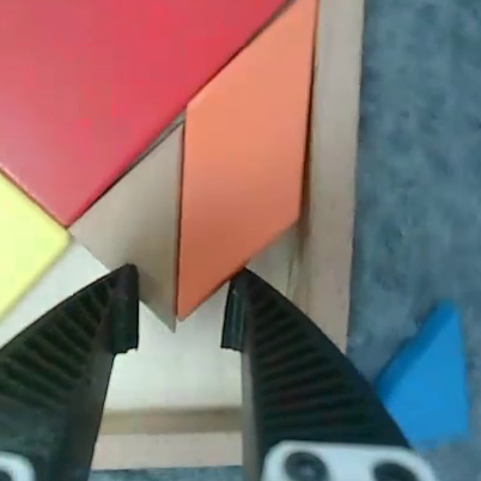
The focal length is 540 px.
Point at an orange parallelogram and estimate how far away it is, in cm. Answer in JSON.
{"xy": [247, 152], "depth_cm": 12.7}
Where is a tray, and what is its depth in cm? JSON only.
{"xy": [342, 152], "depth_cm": 12.9}
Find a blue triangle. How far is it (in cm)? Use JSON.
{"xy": [426, 373], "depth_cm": 13.4}
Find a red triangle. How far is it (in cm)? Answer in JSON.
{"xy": [61, 68], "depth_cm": 12.8}
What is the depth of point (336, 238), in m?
0.134
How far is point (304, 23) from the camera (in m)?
0.123
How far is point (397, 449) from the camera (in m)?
0.078
